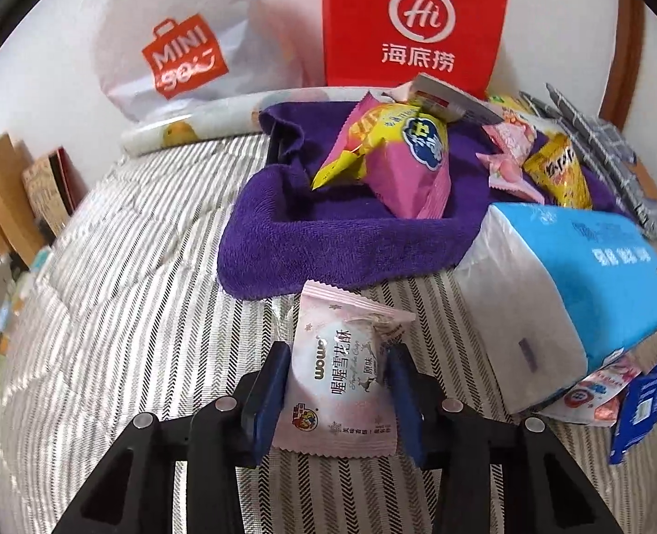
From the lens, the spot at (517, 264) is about 98mm away.
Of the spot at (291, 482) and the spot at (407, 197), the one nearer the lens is the spot at (291, 482).
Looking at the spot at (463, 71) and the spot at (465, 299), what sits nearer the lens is the spot at (465, 299).
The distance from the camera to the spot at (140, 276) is 157mm.
